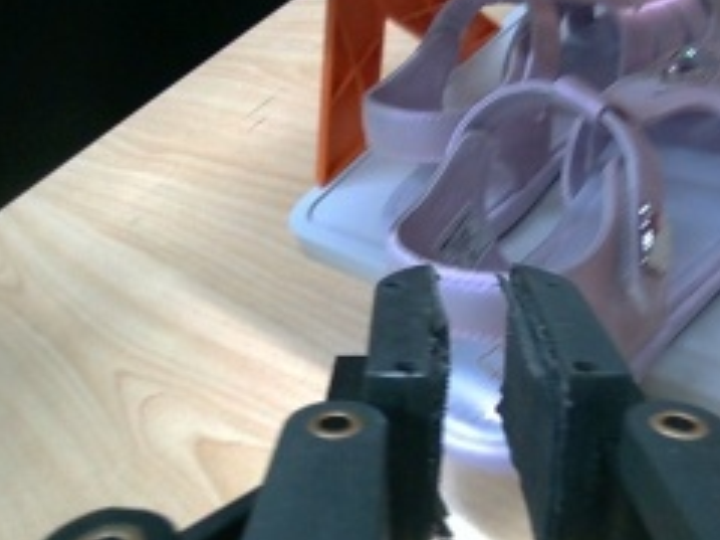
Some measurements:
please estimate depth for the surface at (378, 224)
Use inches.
11 inches.
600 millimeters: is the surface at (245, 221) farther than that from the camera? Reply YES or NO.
NO.
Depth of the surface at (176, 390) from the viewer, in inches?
11 inches.
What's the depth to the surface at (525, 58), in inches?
9 inches.
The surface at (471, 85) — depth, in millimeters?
332 millimeters.
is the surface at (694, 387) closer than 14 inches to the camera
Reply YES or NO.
YES.
